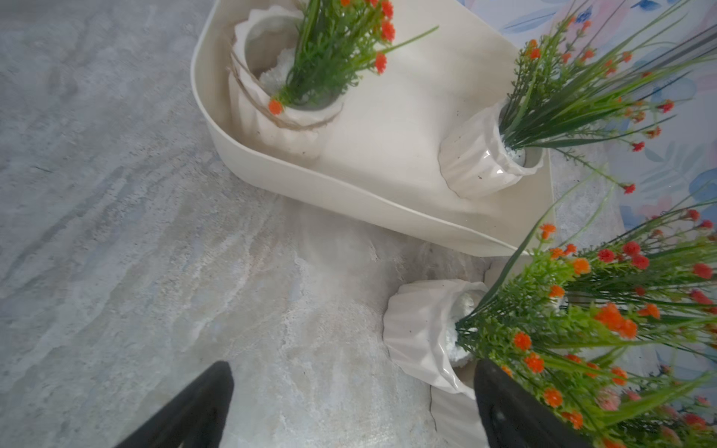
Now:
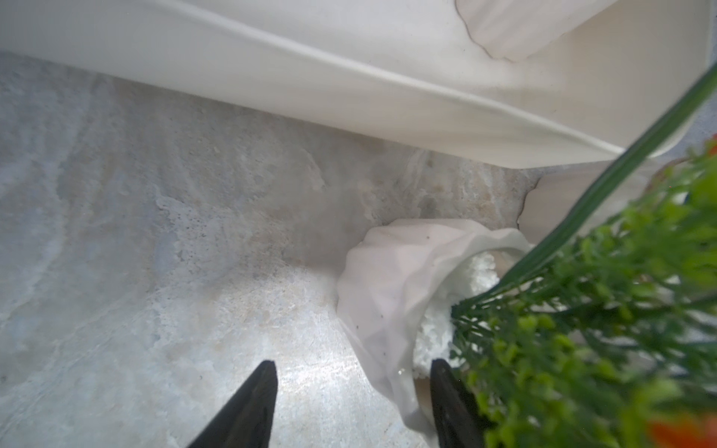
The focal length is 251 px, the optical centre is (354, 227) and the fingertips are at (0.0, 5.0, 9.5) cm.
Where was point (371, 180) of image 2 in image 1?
[401, 257]
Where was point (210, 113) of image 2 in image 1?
[324, 216]
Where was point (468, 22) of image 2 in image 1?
[447, 180]
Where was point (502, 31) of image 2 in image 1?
[467, 187]
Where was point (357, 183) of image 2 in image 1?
[394, 258]
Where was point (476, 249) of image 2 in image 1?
[467, 289]
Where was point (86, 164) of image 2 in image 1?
[265, 238]
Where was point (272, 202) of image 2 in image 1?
[350, 265]
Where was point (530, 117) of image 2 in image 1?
[481, 234]
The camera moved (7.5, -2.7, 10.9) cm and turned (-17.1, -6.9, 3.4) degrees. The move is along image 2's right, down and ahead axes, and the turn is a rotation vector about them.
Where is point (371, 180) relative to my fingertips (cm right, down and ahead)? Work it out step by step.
Match in image 1: (401, 257)
Lens distortion: small
With the camera's turn undone = (401, 257) rotated by (17.1, 6.9, -3.4) degrees = (434, 177)
Shift in x = 434 - 371 = 63 px
Pixels from centre = 434 - 354 = 80 px
Depth = (focal length · move right - pixels from centre · move ahead) / shift = (251 · 7.5 - 80 · 10.9) / 63 = (1882.5 - 872) / 63 = 1010.5 / 63 = 16.0 cm
Right of the camera ≈ 1.1 cm
Down from the camera ≈ -2.8 cm
From the fingertips = (right, down, depth) - fingertips = (1.1, -2.8, 16.0) - (0.0, 5.0, 9.5) = (1.1, -7.8, 6.5) cm
Between the fingers? no
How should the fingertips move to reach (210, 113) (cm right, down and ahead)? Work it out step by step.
Match in image 1: (324, 216)
Lens distortion: small
With the camera's turn undone = (324, 216) rotated by (17.1, 6.9, -3.4) degrees = (351, 139)
Shift in x = 351 - 210 = 141 px
Pixels from centre = 351 - 354 = -3 px
Depth = (focal length · move right - pixels from centre · move ahead) / shift = (251 · 7.5 - (-3) · 10.9) / 141 = (1882.5 - (-32.7)) / 141 = 1915.2 / 141 = 13.6 cm
Right of the camera ≈ -7.9 cm
Down from the camera ≈ -5.7 cm
From the fingertips = (right, down, depth) - fingertips = (-7.9, -5.7, 13.6) - (0.0, 5.0, 9.5) = (-7.9, -10.7, 4.1) cm
Between the fingers? no
